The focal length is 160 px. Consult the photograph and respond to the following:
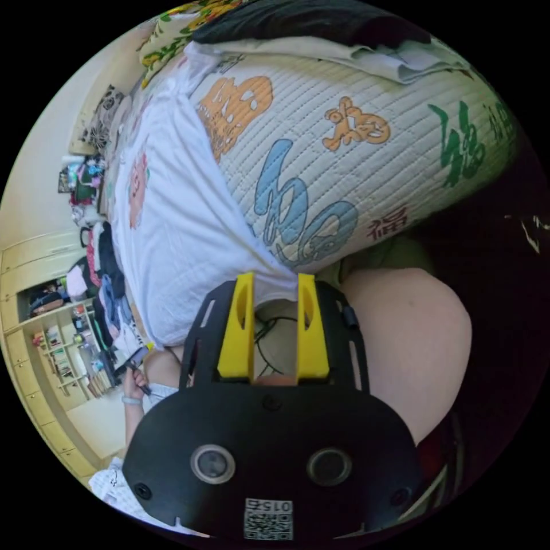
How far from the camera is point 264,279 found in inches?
7.76

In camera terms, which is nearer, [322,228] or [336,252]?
[322,228]

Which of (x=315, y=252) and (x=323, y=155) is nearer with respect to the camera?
(x=323, y=155)

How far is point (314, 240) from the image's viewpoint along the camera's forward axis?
0.17 m

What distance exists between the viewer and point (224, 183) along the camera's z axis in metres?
0.16

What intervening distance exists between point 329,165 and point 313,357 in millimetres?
145

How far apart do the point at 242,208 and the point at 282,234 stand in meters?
0.05

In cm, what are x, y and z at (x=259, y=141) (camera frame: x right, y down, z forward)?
(-1.5, -14.0, 13.1)

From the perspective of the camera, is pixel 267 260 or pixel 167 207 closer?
pixel 267 260

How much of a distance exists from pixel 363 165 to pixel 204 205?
18.5cm

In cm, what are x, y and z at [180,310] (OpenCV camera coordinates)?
(-19.3, 6.8, 29.6)

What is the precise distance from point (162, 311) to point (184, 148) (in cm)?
35.0

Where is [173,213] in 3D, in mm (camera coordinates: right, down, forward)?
(-169, -108, 229)

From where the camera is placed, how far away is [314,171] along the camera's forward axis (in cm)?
12.2

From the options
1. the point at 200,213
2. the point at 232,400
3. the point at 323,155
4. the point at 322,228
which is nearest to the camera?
the point at 232,400

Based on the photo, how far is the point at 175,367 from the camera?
0.45 metres

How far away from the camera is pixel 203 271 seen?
0.723 feet

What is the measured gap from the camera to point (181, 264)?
241 millimetres

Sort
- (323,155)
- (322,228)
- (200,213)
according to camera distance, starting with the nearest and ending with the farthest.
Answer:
(323,155), (322,228), (200,213)

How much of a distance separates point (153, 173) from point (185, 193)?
0.17 m

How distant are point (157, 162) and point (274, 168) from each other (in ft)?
1.01

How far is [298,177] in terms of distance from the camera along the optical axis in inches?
5.08

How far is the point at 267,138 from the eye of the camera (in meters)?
0.13
